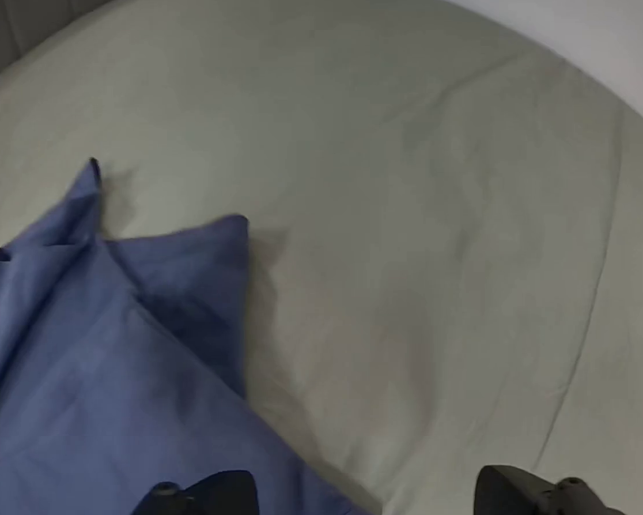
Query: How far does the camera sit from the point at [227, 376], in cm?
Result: The depth is 14.3 centimeters.
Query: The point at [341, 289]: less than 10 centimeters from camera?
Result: no
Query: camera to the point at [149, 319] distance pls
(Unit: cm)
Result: 14.9 centimeters from the camera.
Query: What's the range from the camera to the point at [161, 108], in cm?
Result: Its depth is about 25.5 centimeters.
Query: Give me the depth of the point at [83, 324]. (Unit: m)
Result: Estimated at 0.152 meters.
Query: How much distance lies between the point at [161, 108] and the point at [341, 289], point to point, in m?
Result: About 0.230 meters.
